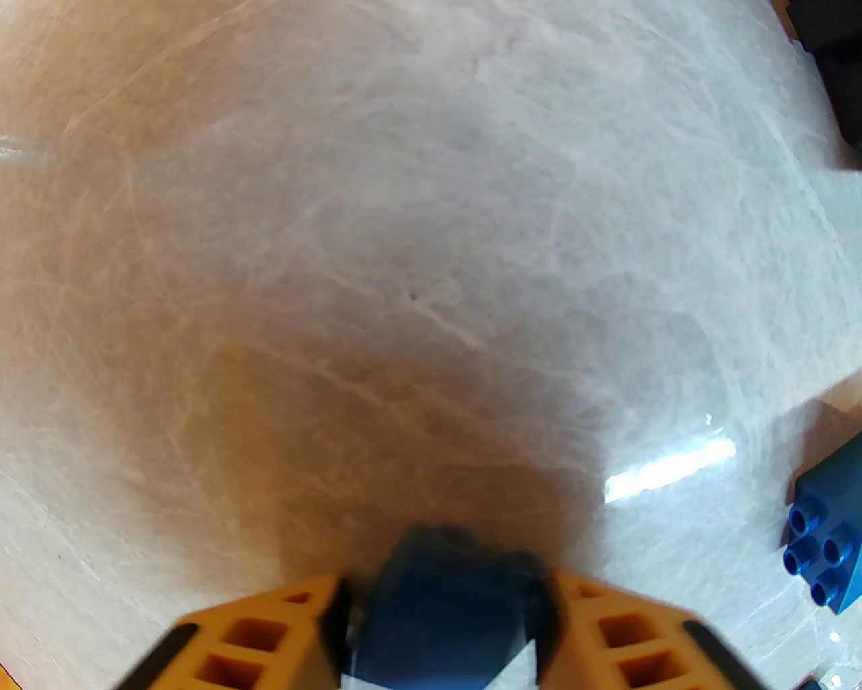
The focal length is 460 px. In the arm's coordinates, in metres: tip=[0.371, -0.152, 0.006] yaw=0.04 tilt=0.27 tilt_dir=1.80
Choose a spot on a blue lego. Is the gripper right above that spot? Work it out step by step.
Blue lego: at (437, 573)
Spot straight below the gripper: (405, 571)
Gap right in the image ≈ 0.006 m
Gap up in the image ≈ 0.012 m
Image right, in the arm's axes = (cos(yaw), sin(yaw)) = (cos(0.04), sin(0.04)) = (0.999, 0.040)
Image up, in the arm's axes = (-sin(yaw), cos(yaw)) = (-0.040, 0.999)
Move = gap right × image right + gap up × image up = 0.006 × (0.999, 0.040) + 0.012 × (-0.040, 0.999) = (0.006, 0.012) m
Goal = tip + move = (0.371, -0.152) + (0.006, 0.012) = (0.377, -0.140) m
Distance to move = √(0.006² + 0.012²) = 0.013 m
Lined up (within 0.02 m)? 0.013 < 0.02, so yes
